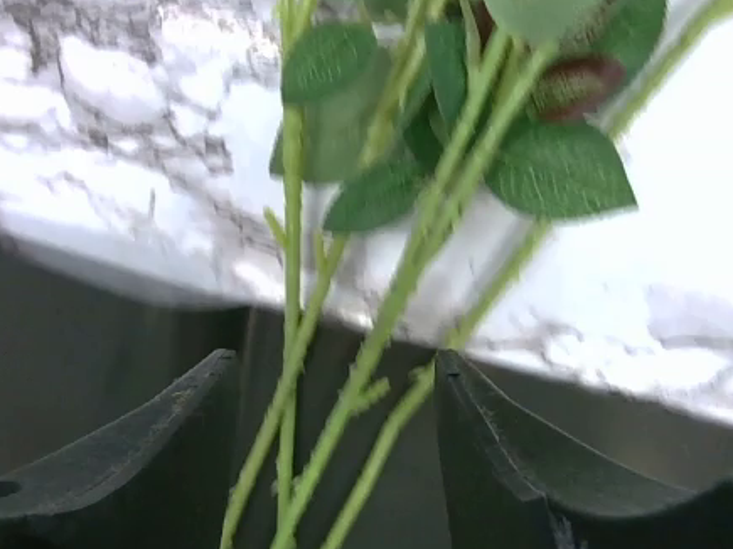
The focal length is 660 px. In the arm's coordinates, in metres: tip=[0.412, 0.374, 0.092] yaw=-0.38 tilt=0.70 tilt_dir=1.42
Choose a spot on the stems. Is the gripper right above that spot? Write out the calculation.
Stems: pixel (373, 361)
Going straight down, the gripper lands at: (370, 315)
Error right in the picture ≈ 0.001 m
Error up in the picture ≈ -0.015 m
Picture right, in the arm's axes = (cos(yaw), sin(yaw)) = (cos(-0.38), sin(-0.38)) = (0.929, -0.371)
Picture up, in the arm's axes = (-sin(yaw), cos(yaw)) = (0.371, 0.929)
Move = error right × picture right + error up × picture up = 0.001 × (0.929, -0.371) + (-0.015) × (0.371, 0.929) = (-0.005, -0.014) m
Target = tip + move = (0.412, 0.374) + (-0.005, -0.014) = (0.407, 0.360) m
Length of the move = √((-0.005)² + (-0.014)²) = 0.015 m
Lined up (within 0.02 m)? 0.015 < 0.02, so yes
